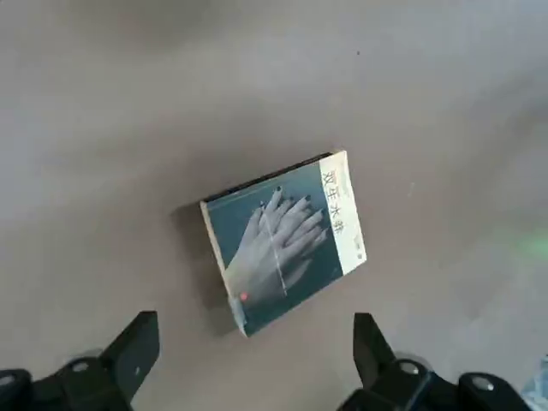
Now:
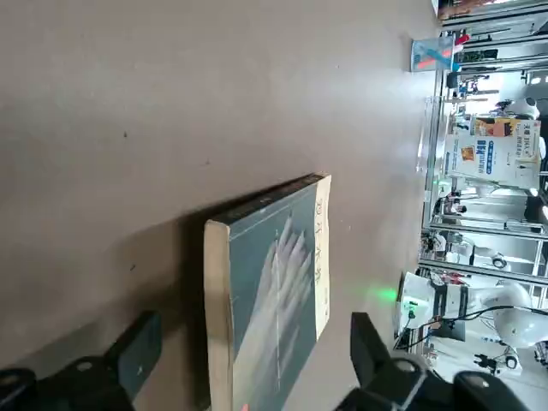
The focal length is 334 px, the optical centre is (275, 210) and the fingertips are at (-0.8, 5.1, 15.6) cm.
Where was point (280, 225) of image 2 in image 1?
[266, 197]
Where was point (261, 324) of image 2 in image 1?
[251, 254]
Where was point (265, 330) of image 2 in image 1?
[257, 257]
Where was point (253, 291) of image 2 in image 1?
[239, 236]
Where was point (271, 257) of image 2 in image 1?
[258, 216]
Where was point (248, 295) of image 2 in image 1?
[234, 239]
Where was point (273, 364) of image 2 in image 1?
[275, 279]
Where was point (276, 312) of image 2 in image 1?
[271, 249]
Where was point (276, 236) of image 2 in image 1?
[262, 204]
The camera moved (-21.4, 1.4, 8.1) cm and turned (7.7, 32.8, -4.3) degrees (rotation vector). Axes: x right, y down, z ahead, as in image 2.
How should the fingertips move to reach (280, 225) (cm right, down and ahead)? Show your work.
Same point in image 1: (266, 197)
Lens distortion: small
Corrected for the turn = (266, 197) rotated by (-7.7, -32.8, 4.3) degrees = (46, 236)
Disparity in x = 46 - 280 = -234 px
Pixels from centre = 46 - 275 = -229 px
Depth = (focal length × move right - pixels from centre × move ahead) / disparity = (334 × (-21.4) - (-229) × 8.1) / (-234) = (-7147.6 - (-1854.9)) / (-234) = -5292.7 / (-234) = 22.6 cm
Right of the camera = (x - centre x) × depth / focal length = (280 - 275) × 22.6 / 334 = 0.3 cm
Down from the camera = (y - centre y) × depth / focal length = (225 - 210) × 22.6 / 334 = 1.0 cm
Offset = (right, down, depth) - fingertips = (0.3, 1.0, 22.6) - (-0.8, 5.1, 15.6) = (1.1, -4.1, 7.0) cm
Between the fingers? no
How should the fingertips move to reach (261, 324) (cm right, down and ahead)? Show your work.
Same point in image 1: (251, 254)
Lens distortion: small
Corrected for the turn = (251, 254) rotated by (-7.7, -32.8, 4.3) degrees = (12, 308)
Disparity in x = 12 - 261 = -249 px
Pixels from centre = 12 - 275 = -263 px
Depth = (focal length × move right - pixels from centre × move ahead) / disparity = (334 × (-21.4) - (-263) × 8.1) / (-249) = (-7147.6 - (-2130.3)) / (-249) = -5017.3 / (-249) = 20.1 cm
Right of the camera = (x - centre x) × depth / focal length = (261 - 275) × 20.1 / 334 = -0.8 cm
Down from the camera = (y - centre y) × depth / focal length = (324 - 210) × 20.1 / 334 = 6.9 cm
Offset = (right, down, depth) - fingertips = (-0.8, 6.9, 20.1) - (-0.8, 5.1, 15.6) = (0.0, 1.8, 4.5) cm
Between the fingers? no
